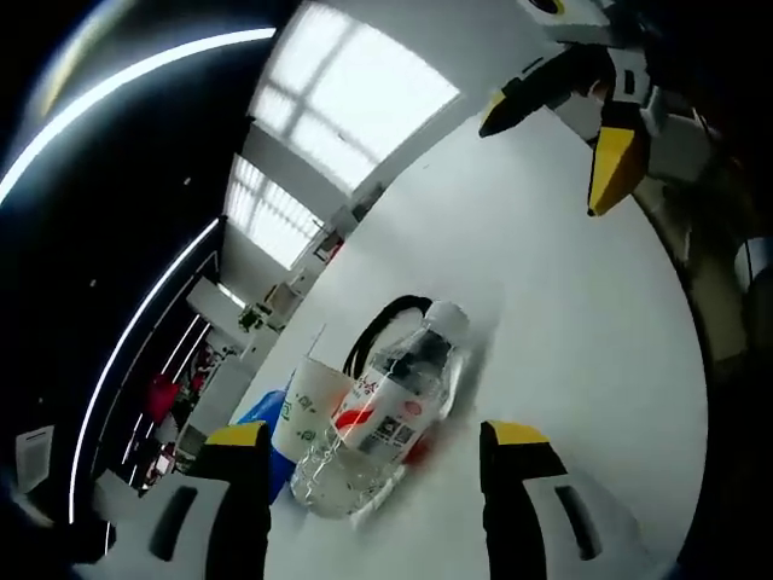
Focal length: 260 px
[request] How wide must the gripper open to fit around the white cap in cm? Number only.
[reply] 3.9
